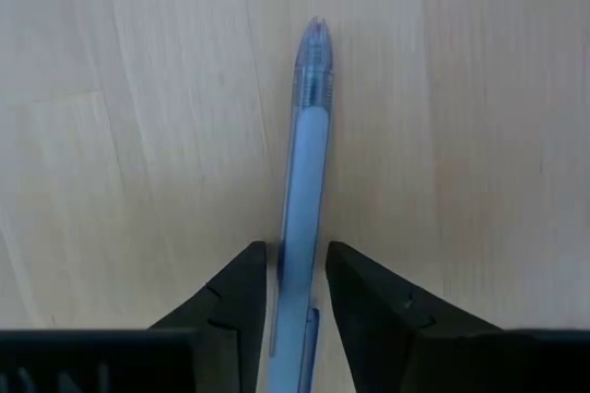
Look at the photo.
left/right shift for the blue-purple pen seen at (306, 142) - Right by 2 millimetres.
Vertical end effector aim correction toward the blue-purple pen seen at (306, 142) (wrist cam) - Up.
